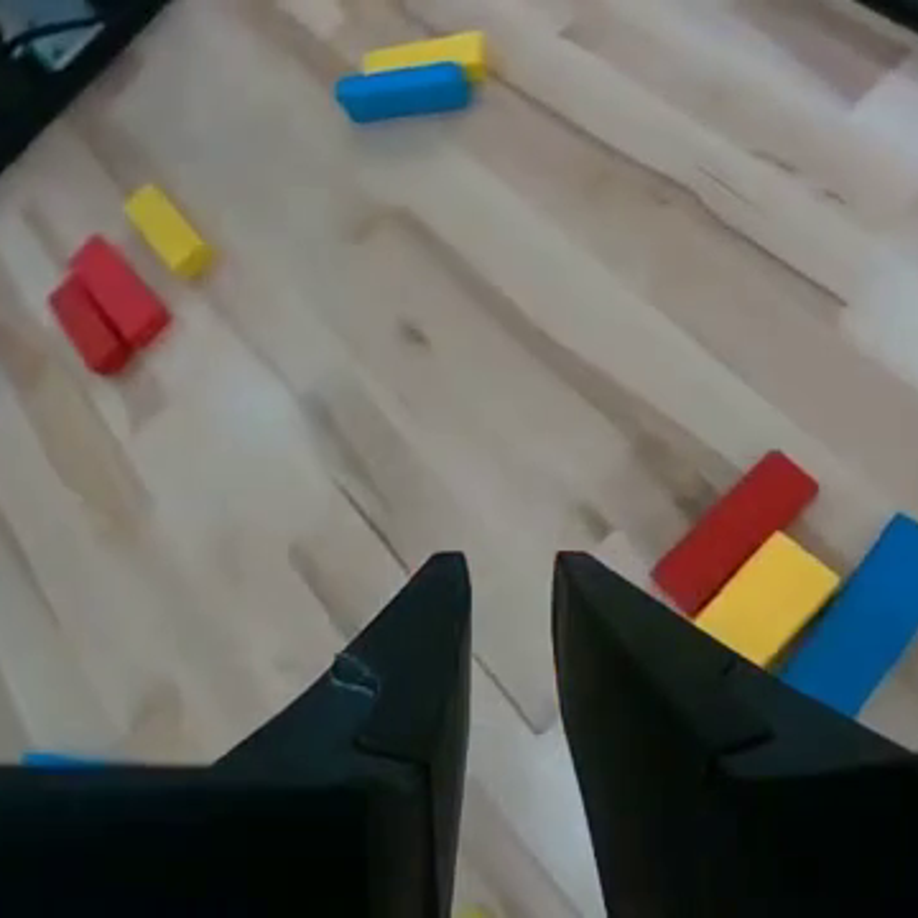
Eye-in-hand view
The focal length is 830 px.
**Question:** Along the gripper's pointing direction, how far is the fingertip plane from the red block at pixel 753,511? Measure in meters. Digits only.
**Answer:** 0.218

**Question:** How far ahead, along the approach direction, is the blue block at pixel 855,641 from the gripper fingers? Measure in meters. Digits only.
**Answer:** 0.174

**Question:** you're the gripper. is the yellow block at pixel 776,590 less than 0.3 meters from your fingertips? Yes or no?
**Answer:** Yes

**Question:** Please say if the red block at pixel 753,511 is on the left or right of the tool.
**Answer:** right

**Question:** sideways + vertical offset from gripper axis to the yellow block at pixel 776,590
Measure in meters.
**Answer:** right by 0.115 / down by 0.105

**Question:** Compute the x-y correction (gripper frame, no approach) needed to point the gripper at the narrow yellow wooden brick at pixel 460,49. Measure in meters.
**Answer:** left by 0.005 / up by 0.105

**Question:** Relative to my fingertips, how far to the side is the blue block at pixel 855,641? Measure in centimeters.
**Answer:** right by 14.4

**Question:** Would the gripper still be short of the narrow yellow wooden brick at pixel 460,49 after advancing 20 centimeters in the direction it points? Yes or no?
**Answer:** Yes

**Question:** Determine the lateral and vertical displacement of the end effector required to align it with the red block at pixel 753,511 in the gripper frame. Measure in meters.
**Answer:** right by 0.116 / down by 0.088

